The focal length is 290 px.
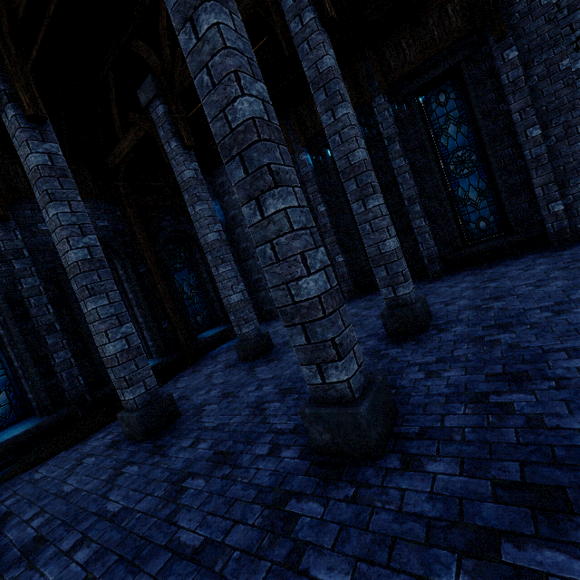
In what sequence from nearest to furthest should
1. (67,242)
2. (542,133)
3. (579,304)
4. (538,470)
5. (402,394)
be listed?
(538,470) → (402,394) → (579,304) → (67,242) → (542,133)

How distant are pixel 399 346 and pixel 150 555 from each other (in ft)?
13.3

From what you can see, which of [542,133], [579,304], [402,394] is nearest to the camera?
[402,394]

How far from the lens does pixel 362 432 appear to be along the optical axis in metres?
2.53

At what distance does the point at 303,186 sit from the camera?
36.1 feet

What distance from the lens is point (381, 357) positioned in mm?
4676

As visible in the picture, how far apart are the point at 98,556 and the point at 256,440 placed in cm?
173

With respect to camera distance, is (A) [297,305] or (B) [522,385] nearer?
(A) [297,305]

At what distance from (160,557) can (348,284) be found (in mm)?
9292

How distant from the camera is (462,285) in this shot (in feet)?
23.3

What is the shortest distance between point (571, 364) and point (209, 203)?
724 cm

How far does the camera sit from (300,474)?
2738 mm

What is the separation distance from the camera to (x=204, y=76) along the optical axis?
8.48 feet

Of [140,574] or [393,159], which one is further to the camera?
[393,159]

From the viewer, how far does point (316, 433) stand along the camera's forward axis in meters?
2.82

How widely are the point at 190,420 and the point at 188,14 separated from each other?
5.34m

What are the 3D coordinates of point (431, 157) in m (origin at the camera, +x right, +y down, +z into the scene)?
(4.18, -3.91, 8.54)

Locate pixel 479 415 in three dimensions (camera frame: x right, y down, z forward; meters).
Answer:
(1.73, 1.14, 2.64)

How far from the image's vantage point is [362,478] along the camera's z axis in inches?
95.5

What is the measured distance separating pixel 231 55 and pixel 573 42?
877 centimetres

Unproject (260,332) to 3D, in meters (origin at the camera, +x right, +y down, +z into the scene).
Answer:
(-0.78, 1.11, 7.66)

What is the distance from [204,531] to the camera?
8.14 ft

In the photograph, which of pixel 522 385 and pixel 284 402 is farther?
pixel 284 402
